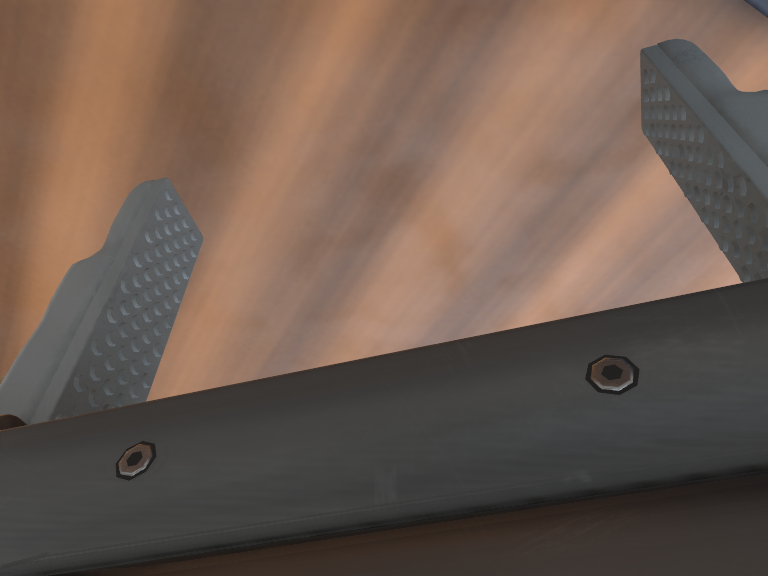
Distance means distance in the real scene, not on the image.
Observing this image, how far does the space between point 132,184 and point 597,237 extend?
0.482 ft

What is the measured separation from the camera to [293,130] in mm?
178

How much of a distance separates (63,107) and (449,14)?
10.8 cm

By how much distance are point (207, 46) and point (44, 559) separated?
13.5 cm

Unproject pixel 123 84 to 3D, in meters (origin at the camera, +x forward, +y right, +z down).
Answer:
(0.169, -0.070, -0.055)

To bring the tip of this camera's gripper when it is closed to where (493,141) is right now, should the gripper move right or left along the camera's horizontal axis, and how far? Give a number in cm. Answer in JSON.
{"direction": "right", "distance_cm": 2.8}

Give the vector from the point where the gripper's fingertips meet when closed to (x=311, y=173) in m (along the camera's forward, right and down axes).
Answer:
(0.038, -0.025, -0.002)

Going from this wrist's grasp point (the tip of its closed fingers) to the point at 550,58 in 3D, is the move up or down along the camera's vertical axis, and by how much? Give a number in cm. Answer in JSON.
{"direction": "up", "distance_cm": 2.8}

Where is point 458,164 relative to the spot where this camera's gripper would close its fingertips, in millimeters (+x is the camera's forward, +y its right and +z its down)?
(36, 19, -4)

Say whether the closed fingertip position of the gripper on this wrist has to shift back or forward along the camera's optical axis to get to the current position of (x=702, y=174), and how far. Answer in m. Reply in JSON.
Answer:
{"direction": "back", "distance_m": 0.039}

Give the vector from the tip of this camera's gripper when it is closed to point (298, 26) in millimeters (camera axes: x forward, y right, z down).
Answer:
(10, -25, -34)

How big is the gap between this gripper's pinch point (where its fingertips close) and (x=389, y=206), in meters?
0.046

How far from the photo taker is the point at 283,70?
16.6 cm

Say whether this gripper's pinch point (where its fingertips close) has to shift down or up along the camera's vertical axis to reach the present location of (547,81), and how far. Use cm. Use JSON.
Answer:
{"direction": "up", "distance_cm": 2.4}

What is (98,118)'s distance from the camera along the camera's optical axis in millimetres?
175

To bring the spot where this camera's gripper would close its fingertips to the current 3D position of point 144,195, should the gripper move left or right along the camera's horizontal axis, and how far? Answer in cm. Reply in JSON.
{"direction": "left", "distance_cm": 6.0}

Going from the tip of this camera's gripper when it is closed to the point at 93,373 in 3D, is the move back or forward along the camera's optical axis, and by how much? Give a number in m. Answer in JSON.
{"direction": "back", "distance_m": 0.039}

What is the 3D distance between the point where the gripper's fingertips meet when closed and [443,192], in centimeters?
4.5

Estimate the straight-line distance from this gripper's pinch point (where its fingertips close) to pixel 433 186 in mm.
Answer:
43

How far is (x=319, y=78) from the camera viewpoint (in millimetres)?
168
